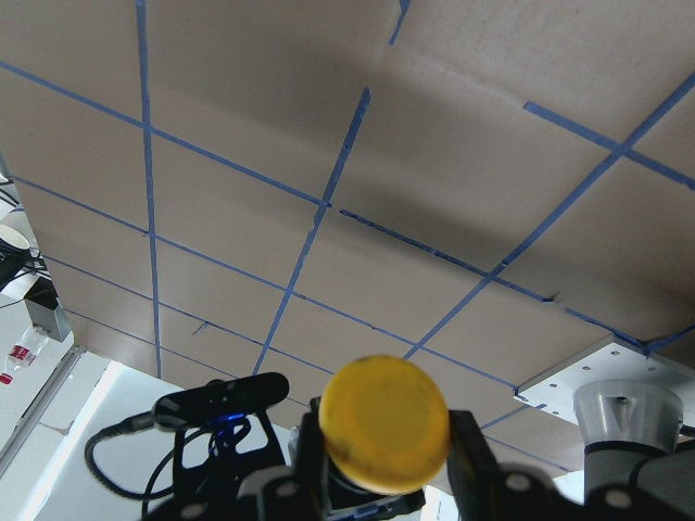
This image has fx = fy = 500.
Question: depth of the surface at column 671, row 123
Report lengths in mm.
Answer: 431 mm

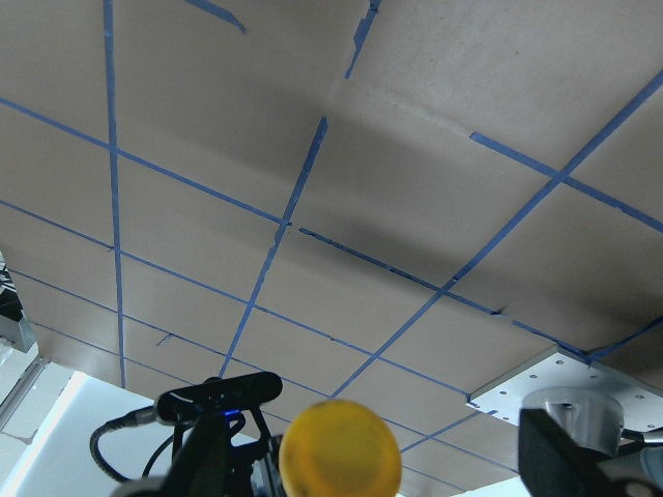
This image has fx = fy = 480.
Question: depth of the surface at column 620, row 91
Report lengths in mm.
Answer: 402 mm

